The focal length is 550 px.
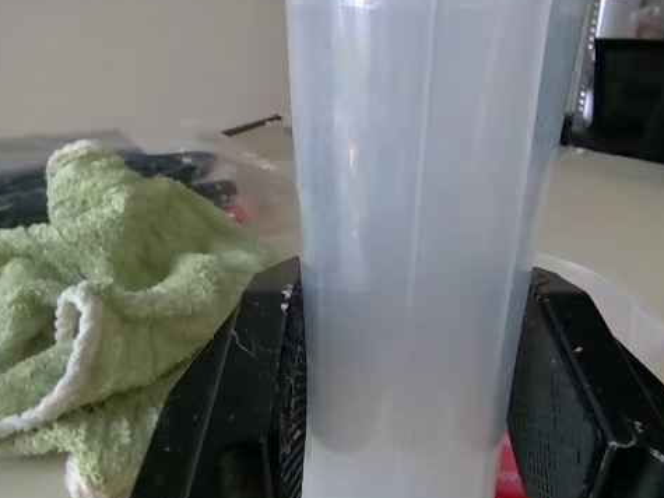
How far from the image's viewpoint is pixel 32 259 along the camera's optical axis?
35.2 cm

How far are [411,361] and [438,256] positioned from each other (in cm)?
1.7

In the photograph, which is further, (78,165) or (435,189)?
(78,165)

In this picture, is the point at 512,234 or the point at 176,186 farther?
the point at 176,186

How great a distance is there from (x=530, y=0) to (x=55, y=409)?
0.258 m

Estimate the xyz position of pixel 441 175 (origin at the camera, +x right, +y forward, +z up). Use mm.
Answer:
(14, 68, 9)

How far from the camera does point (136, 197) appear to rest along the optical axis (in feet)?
1.183

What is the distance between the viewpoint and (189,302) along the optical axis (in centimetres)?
30.8

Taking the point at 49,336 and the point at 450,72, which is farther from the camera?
the point at 49,336

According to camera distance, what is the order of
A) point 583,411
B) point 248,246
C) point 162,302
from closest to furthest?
1. point 583,411
2. point 162,302
3. point 248,246

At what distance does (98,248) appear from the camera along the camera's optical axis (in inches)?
13.61

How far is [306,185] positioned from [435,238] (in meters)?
0.019

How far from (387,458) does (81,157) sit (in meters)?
0.344

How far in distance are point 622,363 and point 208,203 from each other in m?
0.376

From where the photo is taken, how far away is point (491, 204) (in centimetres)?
7.0

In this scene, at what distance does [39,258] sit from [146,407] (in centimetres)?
13.8

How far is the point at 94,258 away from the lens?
0.346m

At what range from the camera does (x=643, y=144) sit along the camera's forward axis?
0.813 meters

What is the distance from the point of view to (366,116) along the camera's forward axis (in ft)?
0.222

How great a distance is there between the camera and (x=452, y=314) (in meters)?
0.075

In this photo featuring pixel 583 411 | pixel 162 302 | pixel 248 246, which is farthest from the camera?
pixel 248 246

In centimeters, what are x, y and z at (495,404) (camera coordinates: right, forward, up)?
(2.5, 8.5, -2.4)

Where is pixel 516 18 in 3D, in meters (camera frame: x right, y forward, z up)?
(0.021, 0.062, 0.027)
